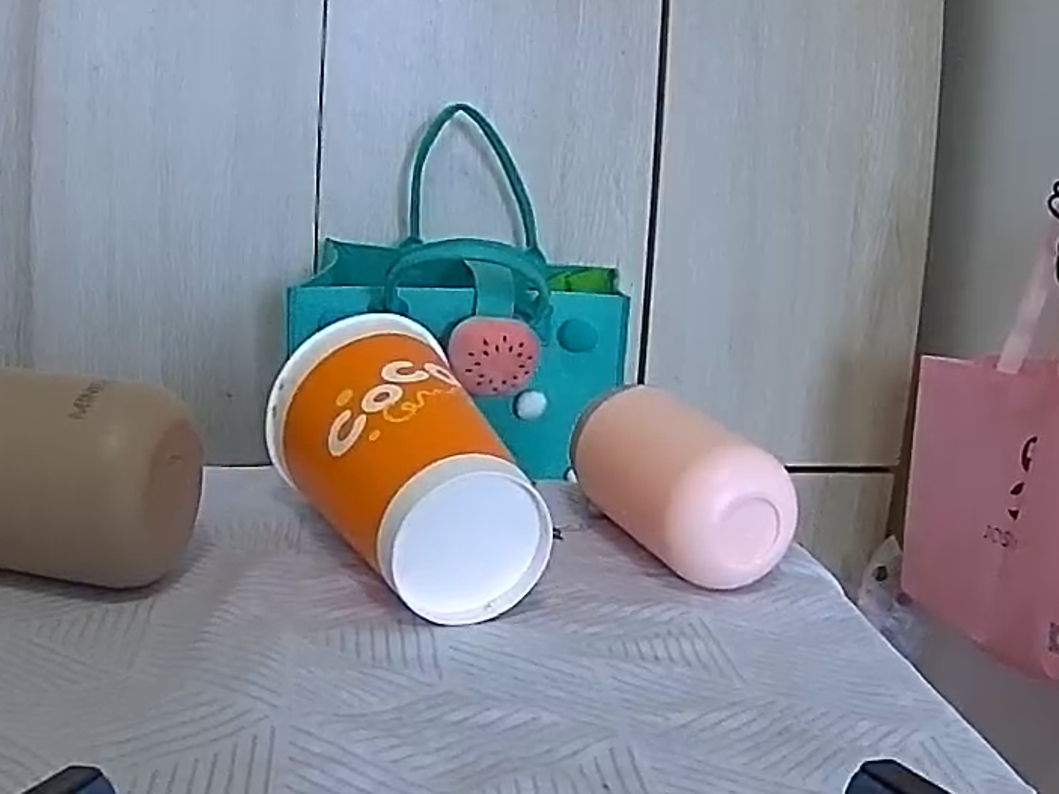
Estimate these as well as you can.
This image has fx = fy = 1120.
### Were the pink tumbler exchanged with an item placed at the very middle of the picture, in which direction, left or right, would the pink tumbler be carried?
left

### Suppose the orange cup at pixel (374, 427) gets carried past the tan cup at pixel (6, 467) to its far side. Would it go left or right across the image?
left

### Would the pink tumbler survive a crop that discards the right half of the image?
no

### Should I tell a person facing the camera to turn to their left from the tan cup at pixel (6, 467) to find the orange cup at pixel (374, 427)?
yes

